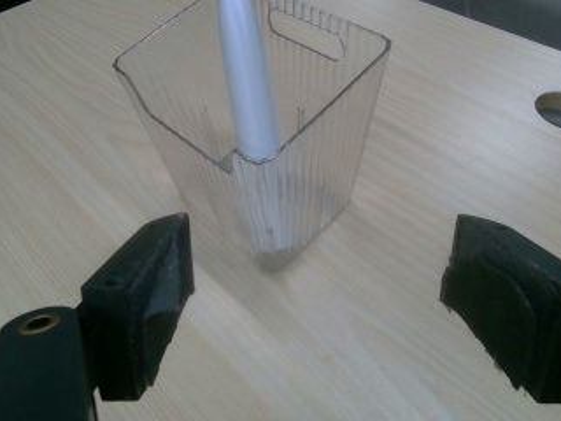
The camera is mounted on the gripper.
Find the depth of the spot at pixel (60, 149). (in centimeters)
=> Its depth is about 30.8 centimeters.
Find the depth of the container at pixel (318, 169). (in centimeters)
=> Its depth is about 18.6 centimeters.
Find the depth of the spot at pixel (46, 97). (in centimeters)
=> Its depth is about 34.9 centimeters.
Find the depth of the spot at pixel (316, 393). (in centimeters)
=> Its depth is about 19.7 centimeters.
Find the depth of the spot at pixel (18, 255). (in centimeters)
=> Its depth is about 25.2 centimeters.
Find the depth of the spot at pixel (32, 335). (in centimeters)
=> Its depth is about 6.1 centimeters.
